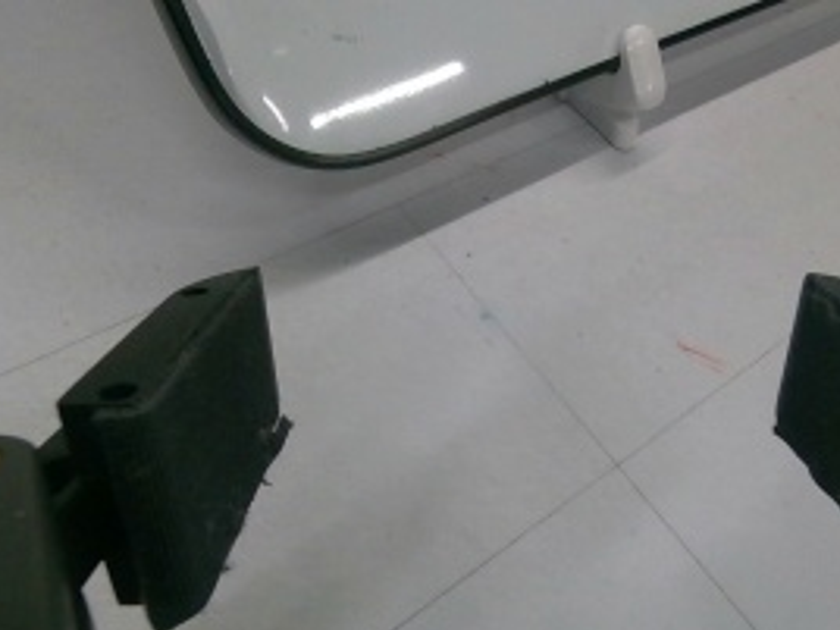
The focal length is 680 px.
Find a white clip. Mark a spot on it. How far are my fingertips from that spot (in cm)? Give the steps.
Where the fingertips would meet: pixel (519, 347), depth ≈ 10.8 cm
White clip: pixel (612, 98), depth ≈ 20.4 cm
Forward = object depth − fingertip depth = 20.4 − 10.8 = 9.6 cm
Right of the fingertips ≈ 3.2 cm
Down from the fingertips ≈ -7.9 cm
Distance = √(forward² + right² + down²) = √(9.6² + 3.2² + (-7.9)²) = 12.8 cm
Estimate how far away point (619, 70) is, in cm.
19.6
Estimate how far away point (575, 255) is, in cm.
19.1
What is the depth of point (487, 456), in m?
0.157
